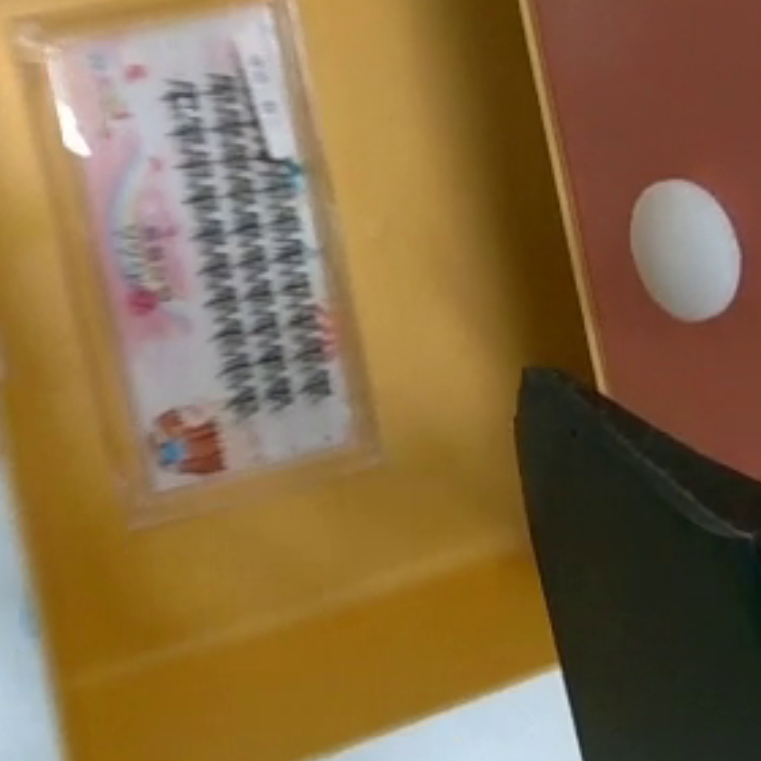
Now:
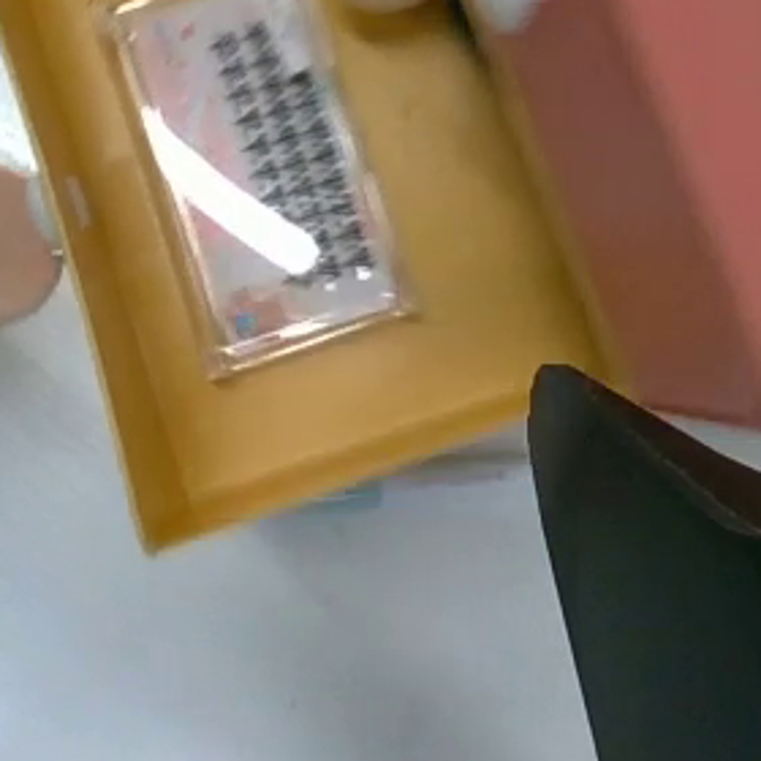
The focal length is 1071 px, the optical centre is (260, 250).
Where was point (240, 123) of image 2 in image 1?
[191, 202]
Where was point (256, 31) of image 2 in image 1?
[223, 87]
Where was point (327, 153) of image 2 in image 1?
[293, 252]
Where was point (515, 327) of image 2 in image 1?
[482, 479]
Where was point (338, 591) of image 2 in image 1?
hidden
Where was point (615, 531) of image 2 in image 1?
on the gripper
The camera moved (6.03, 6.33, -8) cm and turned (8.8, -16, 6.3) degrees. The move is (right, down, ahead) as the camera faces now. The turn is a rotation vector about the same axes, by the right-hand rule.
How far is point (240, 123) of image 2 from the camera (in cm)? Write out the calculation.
Match in image 1: (191, 202)
Lens distortion: small
Corrected for the turn = (191, 202) rotated by (-8.8, 16, -6.3) degrees = (498, 360)
Shift in x = 498 - 240 = 258 px
Pixels from centre = 498 - 260 = 238 px
Depth = (focal length * move right - pixels from centre * move ahead) / shift = (1071 * 6.03 - 238 * (-8)) / 258 = (6458.13 - (-1904)) / 258 = 8362.13 / 258 = 32.4 cm
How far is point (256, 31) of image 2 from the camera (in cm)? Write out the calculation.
Match in image 1: (223, 87)
Lens distortion: small
Corrected for the turn = (223, 87) rotated by (-8.8, 16, -6.3) degrees = (517, 240)
Shift in x = 517 - 256 = 261 px
Pixels from centre = 517 - 260 = 257 px
Depth = (focal length * move right - pixels from centre * move ahead) / shift = (1071 * 6.03 - 257 * (-8)) / 261 = (6458.13 - (-2056)) / 261 = 8514.13 / 261 = 32.6 cm
